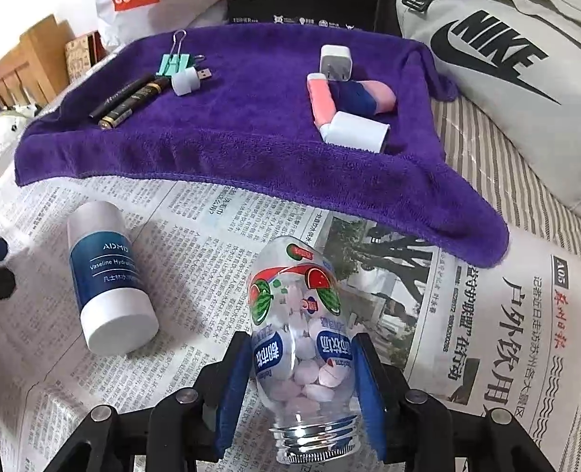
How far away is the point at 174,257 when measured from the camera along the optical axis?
146mm

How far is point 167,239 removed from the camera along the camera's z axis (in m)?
0.15

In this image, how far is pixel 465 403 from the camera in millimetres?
98

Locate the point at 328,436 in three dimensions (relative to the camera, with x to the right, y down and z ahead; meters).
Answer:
(0.012, 0.064, 0.077)

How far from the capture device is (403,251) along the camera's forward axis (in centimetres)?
14.2

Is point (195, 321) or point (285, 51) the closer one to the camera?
point (195, 321)

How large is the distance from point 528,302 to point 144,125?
0.29 metres

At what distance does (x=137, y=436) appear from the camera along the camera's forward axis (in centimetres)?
5.9

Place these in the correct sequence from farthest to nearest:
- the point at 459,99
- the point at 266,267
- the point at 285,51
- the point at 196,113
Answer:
the point at 285,51, the point at 459,99, the point at 196,113, the point at 266,267

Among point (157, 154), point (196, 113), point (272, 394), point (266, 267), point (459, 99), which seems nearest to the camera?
point (272, 394)

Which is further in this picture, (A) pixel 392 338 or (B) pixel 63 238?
(B) pixel 63 238

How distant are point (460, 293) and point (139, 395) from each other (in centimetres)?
16.2

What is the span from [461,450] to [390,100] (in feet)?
0.69

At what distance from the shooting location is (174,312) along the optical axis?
129 millimetres

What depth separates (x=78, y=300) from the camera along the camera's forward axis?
10.3 cm

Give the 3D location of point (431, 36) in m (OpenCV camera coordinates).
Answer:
(0.138, -0.207, 0.221)

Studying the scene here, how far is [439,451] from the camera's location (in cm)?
4.8

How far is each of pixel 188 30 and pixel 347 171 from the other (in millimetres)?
296

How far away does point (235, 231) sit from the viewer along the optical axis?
15.3 centimetres

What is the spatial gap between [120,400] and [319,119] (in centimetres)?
19.7

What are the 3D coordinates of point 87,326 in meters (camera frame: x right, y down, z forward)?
(-0.083, 0.034, 0.094)

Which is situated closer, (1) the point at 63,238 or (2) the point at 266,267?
(2) the point at 266,267

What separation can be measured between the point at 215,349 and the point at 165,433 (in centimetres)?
6.4
